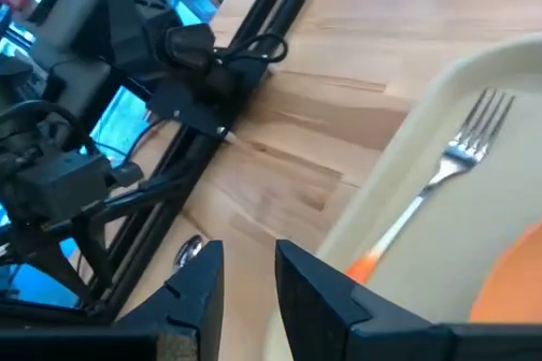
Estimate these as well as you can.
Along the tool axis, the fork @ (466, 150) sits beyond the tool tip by 18 centimetres.
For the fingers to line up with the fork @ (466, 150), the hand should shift 18 centimetres to the right.
